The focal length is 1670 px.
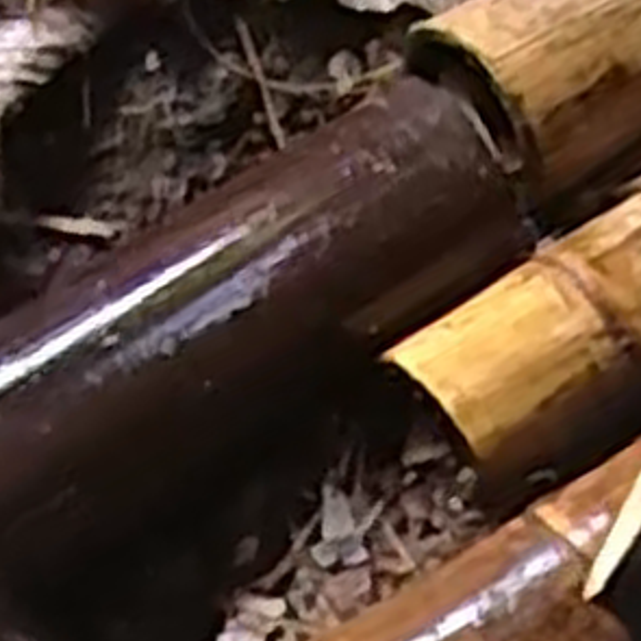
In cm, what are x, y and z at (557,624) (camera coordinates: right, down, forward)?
(7.0, 9.0, 51.7)

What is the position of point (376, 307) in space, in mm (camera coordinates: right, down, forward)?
(19, -5, 574)

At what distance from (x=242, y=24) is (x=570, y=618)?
0.850 feet

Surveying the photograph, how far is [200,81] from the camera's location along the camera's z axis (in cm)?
63.6

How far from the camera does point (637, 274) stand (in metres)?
0.575

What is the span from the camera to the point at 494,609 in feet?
1.731

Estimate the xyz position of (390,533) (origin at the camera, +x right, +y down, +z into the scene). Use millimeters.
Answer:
(23, 72, 585)

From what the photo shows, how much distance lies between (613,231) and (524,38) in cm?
7.7

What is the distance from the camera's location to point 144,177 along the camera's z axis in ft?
2.076

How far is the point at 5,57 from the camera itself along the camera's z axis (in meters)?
0.608

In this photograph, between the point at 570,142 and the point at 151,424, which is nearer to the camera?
the point at 151,424

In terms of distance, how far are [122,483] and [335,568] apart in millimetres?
80

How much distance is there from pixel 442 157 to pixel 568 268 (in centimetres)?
5.8

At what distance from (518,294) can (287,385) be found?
0.084 meters

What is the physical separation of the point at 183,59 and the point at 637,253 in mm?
186

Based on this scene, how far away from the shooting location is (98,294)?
555 millimetres

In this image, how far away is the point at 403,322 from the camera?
0.581 m

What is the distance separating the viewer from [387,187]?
1.902ft

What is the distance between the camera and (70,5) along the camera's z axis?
61.7cm
